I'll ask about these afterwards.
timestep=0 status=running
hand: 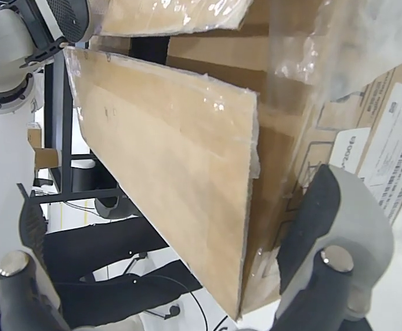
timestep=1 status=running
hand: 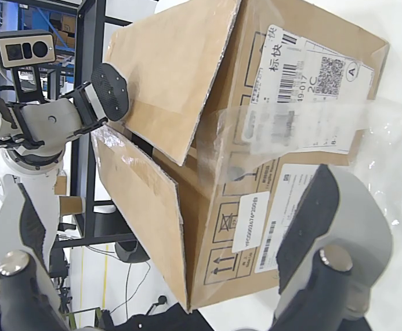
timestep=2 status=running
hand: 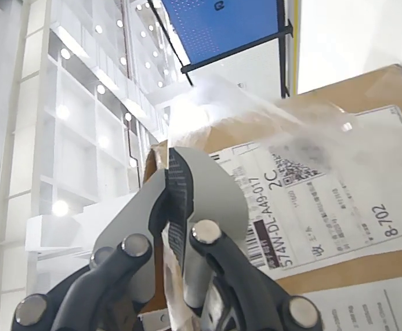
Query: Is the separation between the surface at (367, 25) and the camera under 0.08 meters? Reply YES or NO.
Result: NO
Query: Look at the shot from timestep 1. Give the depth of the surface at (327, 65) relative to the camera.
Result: Estimated at 0.216 meters.
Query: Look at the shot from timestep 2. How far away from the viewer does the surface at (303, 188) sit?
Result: The depth is 0.162 meters.
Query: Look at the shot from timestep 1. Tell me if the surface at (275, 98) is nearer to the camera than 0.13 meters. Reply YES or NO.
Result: NO
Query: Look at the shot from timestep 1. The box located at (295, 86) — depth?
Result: Around 0.207 meters.
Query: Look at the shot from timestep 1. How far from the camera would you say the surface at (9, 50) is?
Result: I'd say 0.278 meters.
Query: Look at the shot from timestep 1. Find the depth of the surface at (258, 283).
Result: The surface at (258, 283) sits about 0.264 meters away.
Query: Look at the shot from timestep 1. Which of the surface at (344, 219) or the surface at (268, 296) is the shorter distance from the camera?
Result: The surface at (344, 219) is nearer the lens.
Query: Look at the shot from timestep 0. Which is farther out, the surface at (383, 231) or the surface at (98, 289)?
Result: The surface at (98, 289) is the farther one.
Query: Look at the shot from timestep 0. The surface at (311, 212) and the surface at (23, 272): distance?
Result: About 0.088 meters, straight-line.
